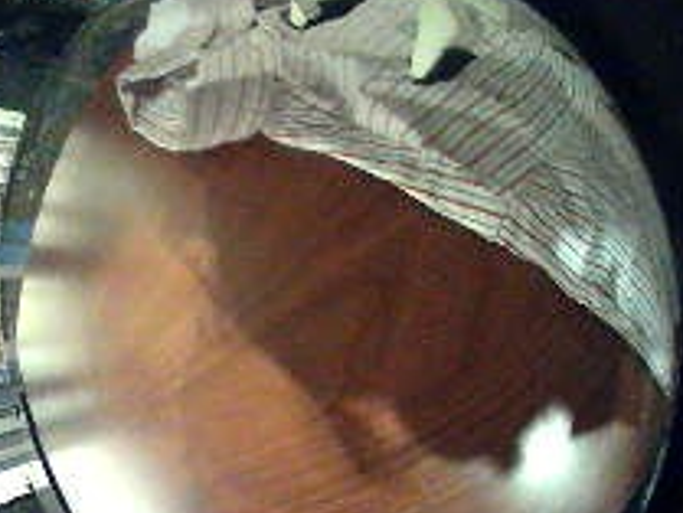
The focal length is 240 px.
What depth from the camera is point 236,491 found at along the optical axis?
0.240 ft

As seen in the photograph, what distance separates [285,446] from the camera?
0.251ft

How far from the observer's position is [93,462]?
9.3cm

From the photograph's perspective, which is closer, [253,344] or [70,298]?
[253,344]

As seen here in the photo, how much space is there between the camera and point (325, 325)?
85 millimetres

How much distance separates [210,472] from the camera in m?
0.077

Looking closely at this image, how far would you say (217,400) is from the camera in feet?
0.281

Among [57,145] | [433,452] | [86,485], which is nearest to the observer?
[433,452]

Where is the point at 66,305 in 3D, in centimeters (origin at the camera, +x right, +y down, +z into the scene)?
(-25.3, 2.6, 13.3)

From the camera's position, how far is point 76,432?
0.342ft

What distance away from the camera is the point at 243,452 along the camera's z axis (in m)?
0.078

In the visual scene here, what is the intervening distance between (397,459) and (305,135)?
120 mm

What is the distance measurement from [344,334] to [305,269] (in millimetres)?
27

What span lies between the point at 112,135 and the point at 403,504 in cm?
31.3

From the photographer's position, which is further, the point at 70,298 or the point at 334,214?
the point at 70,298

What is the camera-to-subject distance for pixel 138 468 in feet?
0.275

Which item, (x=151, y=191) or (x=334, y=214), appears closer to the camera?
(x=334, y=214)

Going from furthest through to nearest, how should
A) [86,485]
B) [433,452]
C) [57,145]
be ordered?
[57,145] → [86,485] → [433,452]

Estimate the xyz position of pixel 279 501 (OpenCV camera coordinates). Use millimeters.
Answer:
(-17, 105, 70)

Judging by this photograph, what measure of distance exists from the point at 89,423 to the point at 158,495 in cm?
11.0

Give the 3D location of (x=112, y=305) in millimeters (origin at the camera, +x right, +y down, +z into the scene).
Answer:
(-148, 23, 113)

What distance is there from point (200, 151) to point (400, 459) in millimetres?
163
